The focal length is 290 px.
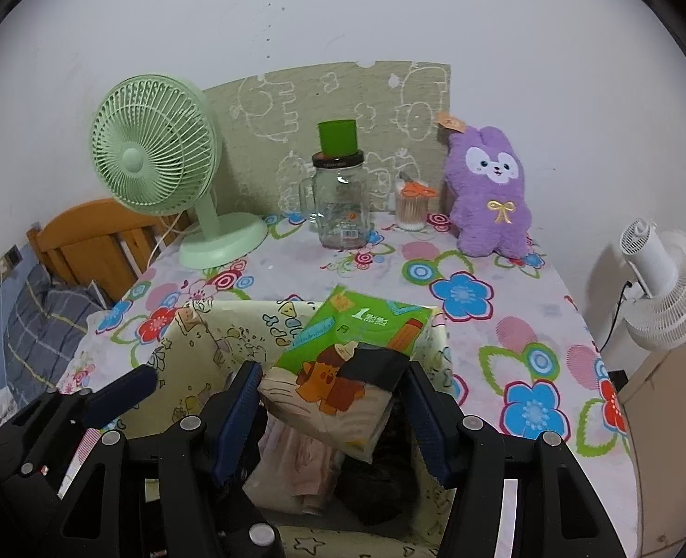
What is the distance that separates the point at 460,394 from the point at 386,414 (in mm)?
167

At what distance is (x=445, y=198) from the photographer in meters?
0.501

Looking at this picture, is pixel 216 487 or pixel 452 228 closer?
pixel 216 487

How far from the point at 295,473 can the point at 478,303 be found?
27.3cm

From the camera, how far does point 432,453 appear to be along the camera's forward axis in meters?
0.072

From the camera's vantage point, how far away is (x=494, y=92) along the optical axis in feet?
1.184

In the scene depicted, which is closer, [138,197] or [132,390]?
[132,390]

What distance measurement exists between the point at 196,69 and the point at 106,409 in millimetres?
564

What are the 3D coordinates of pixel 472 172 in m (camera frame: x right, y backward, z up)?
(0.193, -0.372, 0.160)

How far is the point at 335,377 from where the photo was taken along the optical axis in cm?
10.6

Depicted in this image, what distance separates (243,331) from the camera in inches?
8.17

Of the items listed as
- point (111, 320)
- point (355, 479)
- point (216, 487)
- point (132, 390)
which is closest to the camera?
point (216, 487)

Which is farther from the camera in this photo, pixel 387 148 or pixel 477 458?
pixel 387 148

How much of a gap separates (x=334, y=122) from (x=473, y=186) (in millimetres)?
215

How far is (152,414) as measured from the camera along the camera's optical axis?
14.4 cm

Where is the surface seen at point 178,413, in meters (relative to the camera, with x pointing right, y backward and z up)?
(-0.122, -0.170, -0.099)

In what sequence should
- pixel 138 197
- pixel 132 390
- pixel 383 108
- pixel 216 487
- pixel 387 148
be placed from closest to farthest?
pixel 216 487 → pixel 132 390 → pixel 138 197 → pixel 383 108 → pixel 387 148

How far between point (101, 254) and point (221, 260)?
0.597 metres

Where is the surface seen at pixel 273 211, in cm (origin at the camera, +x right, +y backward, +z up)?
(-14.1, -56.4, 13.9)

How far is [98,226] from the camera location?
58.3 centimetres

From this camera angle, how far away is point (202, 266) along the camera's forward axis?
42.6 cm

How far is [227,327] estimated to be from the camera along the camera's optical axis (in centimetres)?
20.9

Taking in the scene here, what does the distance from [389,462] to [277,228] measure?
0.442 metres
